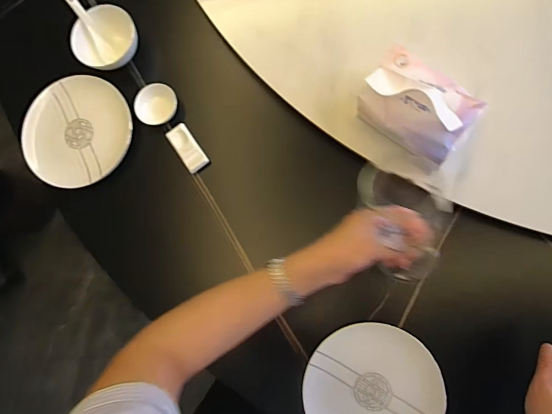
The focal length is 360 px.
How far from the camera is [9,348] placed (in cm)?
160.2

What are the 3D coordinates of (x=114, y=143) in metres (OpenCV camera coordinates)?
(-0.282, -0.111, 0.671)

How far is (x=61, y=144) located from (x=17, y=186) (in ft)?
3.250

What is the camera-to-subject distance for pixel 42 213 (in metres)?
1.537

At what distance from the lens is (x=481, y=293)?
0.574m

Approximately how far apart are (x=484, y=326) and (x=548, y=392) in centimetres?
21.7

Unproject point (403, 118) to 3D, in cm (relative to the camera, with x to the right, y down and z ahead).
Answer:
(17.5, -12.0, 48.2)

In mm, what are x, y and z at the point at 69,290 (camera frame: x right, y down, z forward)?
(-845, 347, 1549)

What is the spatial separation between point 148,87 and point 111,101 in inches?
2.73

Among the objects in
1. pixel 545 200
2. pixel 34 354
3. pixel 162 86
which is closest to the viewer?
pixel 545 200

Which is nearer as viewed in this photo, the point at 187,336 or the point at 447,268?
the point at 187,336

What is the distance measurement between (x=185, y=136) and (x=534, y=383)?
0.619 metres

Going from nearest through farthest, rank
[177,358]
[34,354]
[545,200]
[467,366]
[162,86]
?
[177,358], [545,200], [467,366], [162,86], [34,354]

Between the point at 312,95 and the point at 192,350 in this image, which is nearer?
the point at 192,350

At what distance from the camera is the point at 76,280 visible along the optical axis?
155.3 centimetres

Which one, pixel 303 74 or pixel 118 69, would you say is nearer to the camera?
pixel 303 74

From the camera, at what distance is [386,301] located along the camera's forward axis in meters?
0.542

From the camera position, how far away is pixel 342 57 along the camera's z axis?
60.1 centimetres

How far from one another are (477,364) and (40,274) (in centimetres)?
163.8

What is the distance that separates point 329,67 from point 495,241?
1.297 feet

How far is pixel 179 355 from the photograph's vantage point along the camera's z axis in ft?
1.144

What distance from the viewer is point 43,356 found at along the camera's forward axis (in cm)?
146.5

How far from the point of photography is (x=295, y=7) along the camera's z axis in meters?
0.635
